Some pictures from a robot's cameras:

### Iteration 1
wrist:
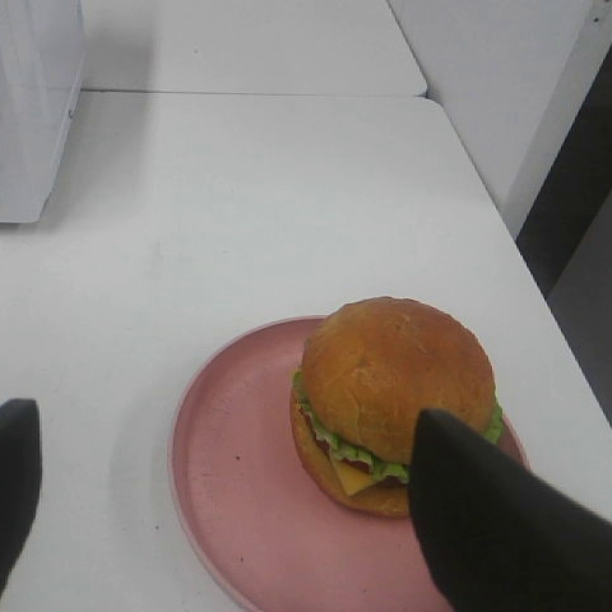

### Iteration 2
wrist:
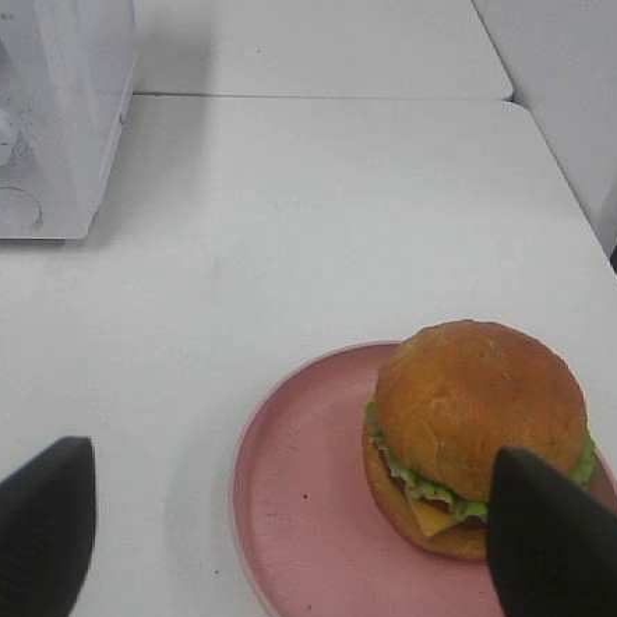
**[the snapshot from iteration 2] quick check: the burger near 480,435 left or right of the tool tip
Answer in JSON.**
{"value": "right"}

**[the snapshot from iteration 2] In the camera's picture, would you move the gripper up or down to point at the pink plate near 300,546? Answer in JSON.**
{"value": "down"}


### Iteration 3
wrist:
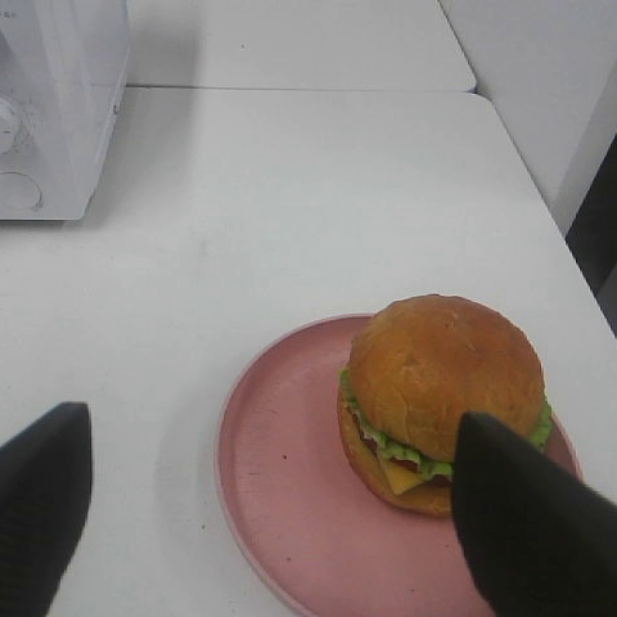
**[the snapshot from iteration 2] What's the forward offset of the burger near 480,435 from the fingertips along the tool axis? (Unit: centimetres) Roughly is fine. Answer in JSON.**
{"value_cm": 17}

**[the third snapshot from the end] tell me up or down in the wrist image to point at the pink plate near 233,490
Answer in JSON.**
{"value": "down"}

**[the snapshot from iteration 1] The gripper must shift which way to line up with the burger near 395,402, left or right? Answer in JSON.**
{"value": "right"}

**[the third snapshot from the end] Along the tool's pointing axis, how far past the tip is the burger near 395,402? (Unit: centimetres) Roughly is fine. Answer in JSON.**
{"value_cm": 17}

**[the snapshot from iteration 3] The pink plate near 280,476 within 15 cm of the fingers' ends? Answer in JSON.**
{"value": false}

